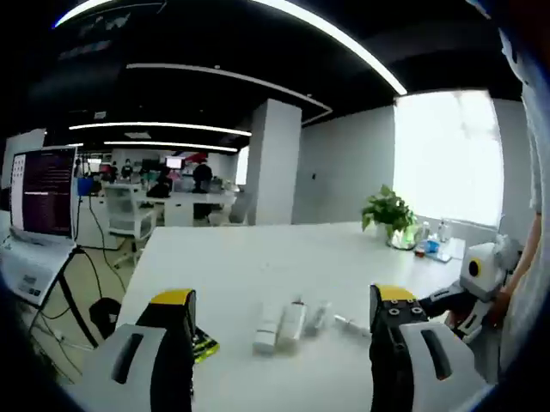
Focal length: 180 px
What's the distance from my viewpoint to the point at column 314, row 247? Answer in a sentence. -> In this image, the depth of the point at column 314, row 247 is roughly 0.90 m.
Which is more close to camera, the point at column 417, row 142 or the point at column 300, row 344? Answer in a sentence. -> In the depth comparison of the point at column 417, row 142 and the point at column 300, row 344, the closer one is the point at column 300, row 344.
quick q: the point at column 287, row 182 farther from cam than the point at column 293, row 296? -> Yes.
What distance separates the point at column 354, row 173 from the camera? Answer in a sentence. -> The z-distance from the camera to the point at column 354, row 173 is 2.92 m.
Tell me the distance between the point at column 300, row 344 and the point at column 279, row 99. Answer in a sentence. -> Taking depth into account, the point at column 300, row 344 and the point at column 279, row 99 are 3.58 m apart.
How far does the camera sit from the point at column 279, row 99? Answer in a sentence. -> The distance from the camera to the point at column 279, row 99 is 3.03 m.
